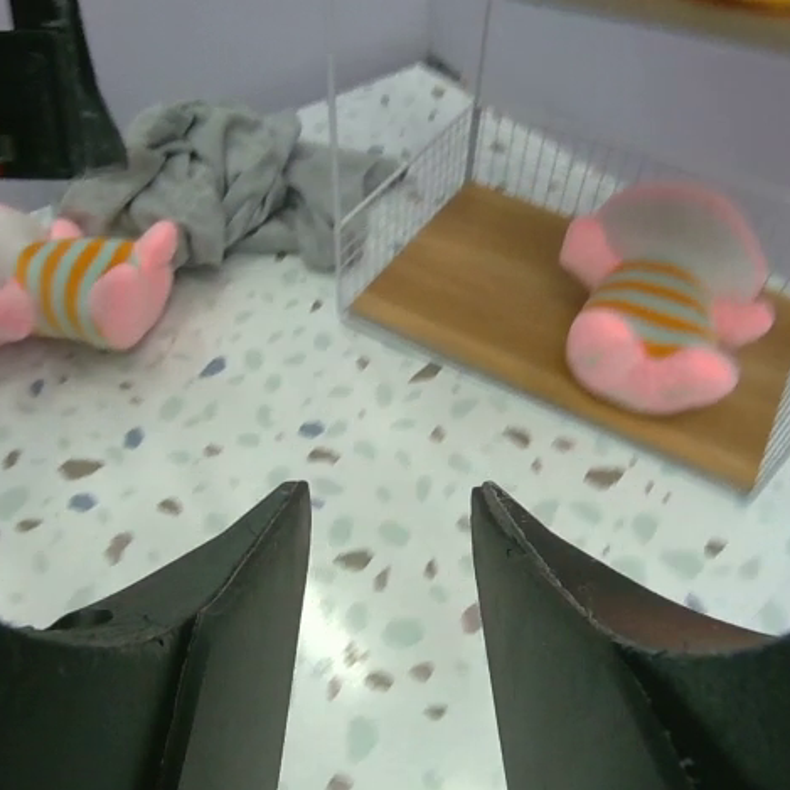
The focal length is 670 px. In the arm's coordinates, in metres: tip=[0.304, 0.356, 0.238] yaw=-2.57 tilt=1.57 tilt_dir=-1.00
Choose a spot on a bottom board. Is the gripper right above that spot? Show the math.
Bottom board: at (475, 290)
Spot straight below the gripper: (393, 742)
Offset right in the picture ≈ 0.062 m
Offset up in the picture ≈ 0.304 m
Picture right, in the arm's axes = (cos(yaw), sin(yaw)) = (cos(-2.57), sin(-2.57)) = (-0.841, -0.541)
Picture up, in the arm's axes = (-sin(yaw), cos(yaw)) = (0.541, -0.841)
Move = offset right · picture right + offset up · picture up = 0.062 · (-0.841, -0.541) + 0.304 · (0.541, -0.841) = (0.112, -0.289) m
New position = tip + move = (0.304, 0.356) + (0.112, -0.289) = (0.416, 0.067) m
Distance to move = √(0.112² + (-0.289)²) = 0.310 m
Lined up (within 0.02 m)? 0.310 ≥ 0.02, so no
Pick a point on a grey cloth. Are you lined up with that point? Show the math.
Grey cloth: at (221, 169)
Spot straight below the gripper: (393, 742)
Offset right in the picture ≈ -0.130 m
Offset up in the picture ≈ 0.387 m
Picture right, in the arm's axes = (cos(yaw), sin(yaw)) = (cos(-2.57), sin(-2.57)) = (-0.841, -0.541)
Picture up, in the arm's axes = (-sin(yaw), cos(yaw)) = (0.541, -0.841)
Move = offset right · picture right + offset up · picture up = -0.130 · (-0.841, -0.541) + 0.387 · (0.541, -0.841) = (0.319, -0.255) m
New position = tip + move = (0.304, 0.356) + (0.319, -0.255) = (0.623, 0.101) m
Distance to move = √(0.319² + (-0.255)²) = 0.408 m
Lined up (within 0.02 m)? 0.408 ≥ 0.02, so no
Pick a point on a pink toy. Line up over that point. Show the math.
Pink toy: at (671, 265)
Spot straight below the gripper: (393, 742)
Offset right in the picture ≈ 0.175 m
Offset up in the picture ≈ 0.251 m
Picture right, in the arm's axes = (cos(yaw), sin(yaw)) = (cos(-2.57), sin(-2.57)) = (-0.841, -0.541)
Picture up, in the arm's axes = (-sin(yaw), cos(yaw)) = (0.541, -0.841)
Move = offset right · picture right + offset up · picture up = 0.175 · (-0.841, -0.541) + 0.251 · (0.541, -0.841) = (-0.011, -0.306) m
New position = tip + move = (0.304, 0.356) + (-0.011, -0.306) = (0.293, 0.050) m
Distance to move = √((-0.011)² + (-0.306)²) = 0.306 m
Lined up before moving (within 0.02 m)? 0.306 ≥ 0.02, so no
